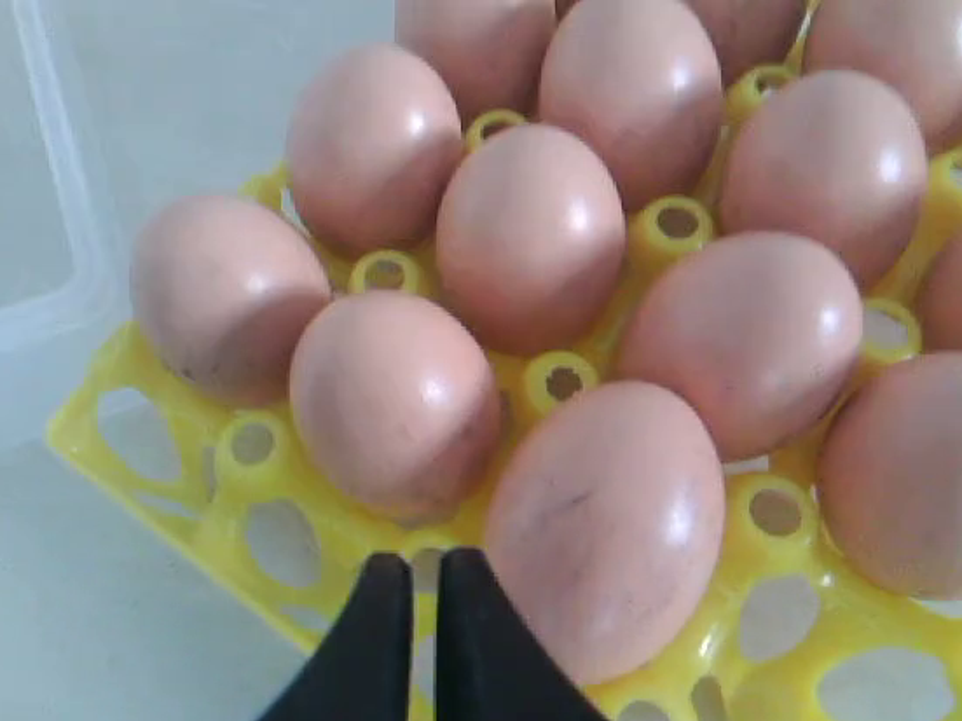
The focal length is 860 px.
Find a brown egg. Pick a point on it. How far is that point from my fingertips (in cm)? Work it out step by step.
Where the fingertips would meet: at (426, 609), depth ≈ 12.0 cm
Brown egg: at (604, 515), depth ≈ 14.3 cm
Ahead = object depth − fingertip depth = 14.3 − 12.0 = 2.3 cm
Right of the fingertips ≈ 3.0 cm
Down from the fingertips ≈ -1.0 cm
Distance = √(ahead² + right² + down²) = √(2.3² + 3.0² + (-1.0)²) = 3.9 cm
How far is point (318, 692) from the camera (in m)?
0.082
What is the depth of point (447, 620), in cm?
9.9
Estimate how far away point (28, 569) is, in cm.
22.1
